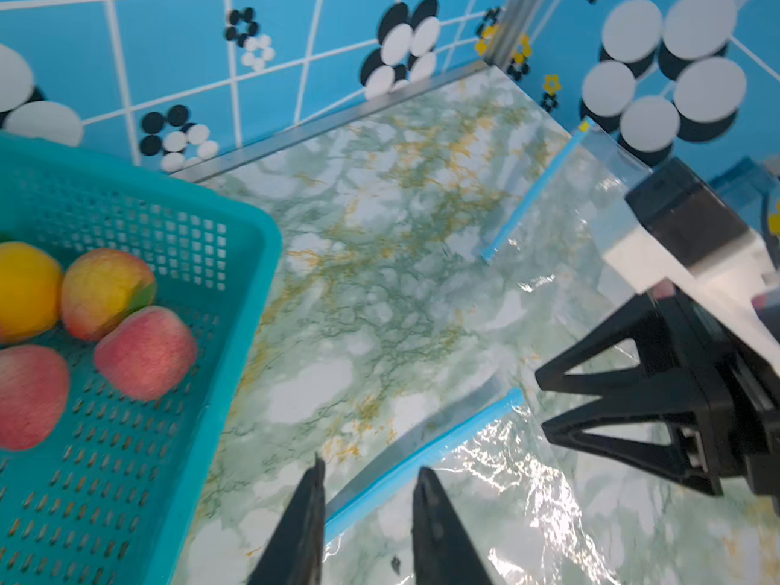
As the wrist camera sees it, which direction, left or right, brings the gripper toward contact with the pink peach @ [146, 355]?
Left
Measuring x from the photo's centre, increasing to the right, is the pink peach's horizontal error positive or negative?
Negative
